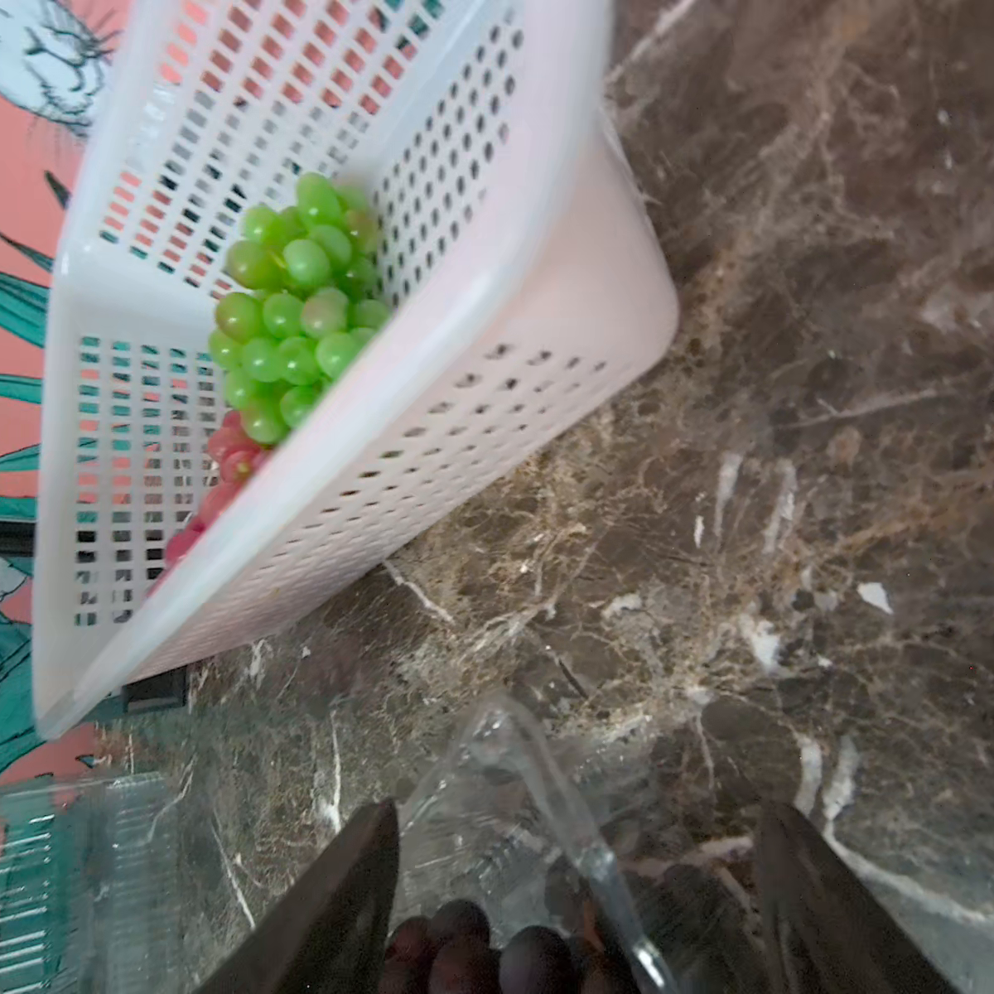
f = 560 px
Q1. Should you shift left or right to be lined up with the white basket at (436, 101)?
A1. left

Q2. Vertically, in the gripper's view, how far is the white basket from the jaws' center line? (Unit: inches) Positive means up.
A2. 5.2

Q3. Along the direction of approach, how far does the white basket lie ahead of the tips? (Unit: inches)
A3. 10.1

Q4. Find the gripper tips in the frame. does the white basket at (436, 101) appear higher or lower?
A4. higher

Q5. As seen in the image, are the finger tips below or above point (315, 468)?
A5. below

